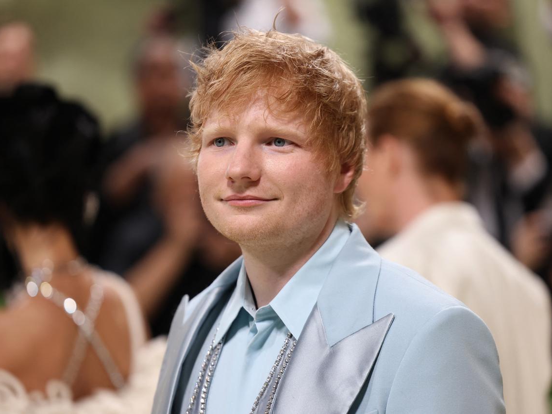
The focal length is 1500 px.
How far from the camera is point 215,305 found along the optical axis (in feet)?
9.45

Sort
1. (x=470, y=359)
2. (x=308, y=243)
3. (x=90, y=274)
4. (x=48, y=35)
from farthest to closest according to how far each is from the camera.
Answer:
(x=48, y=35) → (x=90, y=274) → (x=308, y=243) → (x=470, y=359)

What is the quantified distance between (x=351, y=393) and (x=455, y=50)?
868 centimetres

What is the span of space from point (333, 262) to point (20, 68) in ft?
22.5

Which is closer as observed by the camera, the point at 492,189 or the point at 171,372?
the point at 171,372

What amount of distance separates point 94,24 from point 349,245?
7.41 m

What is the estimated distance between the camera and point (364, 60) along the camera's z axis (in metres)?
10.4

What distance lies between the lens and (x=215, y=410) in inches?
100

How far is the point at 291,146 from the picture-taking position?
241cm

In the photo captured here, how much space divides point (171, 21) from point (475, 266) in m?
5.54

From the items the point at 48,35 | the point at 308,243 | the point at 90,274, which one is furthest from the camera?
the point at 48,35

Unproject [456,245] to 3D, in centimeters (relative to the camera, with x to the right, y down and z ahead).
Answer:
(55, 12, 455)

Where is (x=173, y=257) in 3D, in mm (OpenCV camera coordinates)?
(-621, 309, 9079)

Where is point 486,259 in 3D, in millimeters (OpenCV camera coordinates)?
(648, 163, 4605)

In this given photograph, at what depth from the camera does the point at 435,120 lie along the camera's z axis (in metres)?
4.87

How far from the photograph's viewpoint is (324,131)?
8.04 ft

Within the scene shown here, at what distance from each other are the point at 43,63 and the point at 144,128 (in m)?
0.75

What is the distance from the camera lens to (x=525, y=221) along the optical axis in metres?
10.2

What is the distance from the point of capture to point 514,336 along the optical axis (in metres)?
4.60

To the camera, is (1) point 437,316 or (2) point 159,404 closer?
(1) point 437,316

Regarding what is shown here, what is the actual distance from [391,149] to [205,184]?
2.46 m

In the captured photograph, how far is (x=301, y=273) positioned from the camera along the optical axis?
251cm

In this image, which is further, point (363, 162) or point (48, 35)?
point (48, 35)
